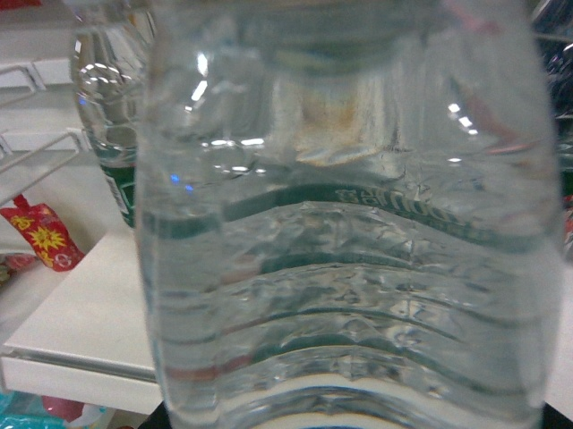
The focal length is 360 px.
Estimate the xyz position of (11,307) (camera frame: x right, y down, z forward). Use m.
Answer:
(-0.514, 0.154, 0.645)

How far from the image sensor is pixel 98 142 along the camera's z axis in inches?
9.31

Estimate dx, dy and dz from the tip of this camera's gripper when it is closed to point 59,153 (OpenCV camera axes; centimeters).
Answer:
(-39.8, -14.0, 48.7)

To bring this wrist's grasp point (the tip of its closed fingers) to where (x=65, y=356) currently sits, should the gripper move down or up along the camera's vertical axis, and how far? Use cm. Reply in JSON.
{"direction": "down", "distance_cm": 7.8}

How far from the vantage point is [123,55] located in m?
0.22

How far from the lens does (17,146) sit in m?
0.56

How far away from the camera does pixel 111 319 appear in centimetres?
28.8

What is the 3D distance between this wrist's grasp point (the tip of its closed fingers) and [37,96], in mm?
616

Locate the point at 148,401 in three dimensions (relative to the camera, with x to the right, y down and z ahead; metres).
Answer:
(-0.102, 0.126, 0.249)

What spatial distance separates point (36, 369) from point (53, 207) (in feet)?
1.66

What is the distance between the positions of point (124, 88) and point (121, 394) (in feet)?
0.70

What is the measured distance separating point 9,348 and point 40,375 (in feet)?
0.12

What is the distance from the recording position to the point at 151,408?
249 millimetres

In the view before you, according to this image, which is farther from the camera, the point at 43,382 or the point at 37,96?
the point at 37,96

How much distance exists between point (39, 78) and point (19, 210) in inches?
10.62

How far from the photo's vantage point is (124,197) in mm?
247

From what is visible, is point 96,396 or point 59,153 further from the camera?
point 59,153

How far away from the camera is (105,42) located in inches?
8.59

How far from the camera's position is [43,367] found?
0.875 feet

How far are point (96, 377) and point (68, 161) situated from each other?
0.47 m

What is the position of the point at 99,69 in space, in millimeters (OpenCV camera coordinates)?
(-122, -97, 222)

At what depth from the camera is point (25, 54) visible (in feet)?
1.60

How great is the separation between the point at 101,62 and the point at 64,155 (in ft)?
1.48

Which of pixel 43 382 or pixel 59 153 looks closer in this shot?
pixel 43 382
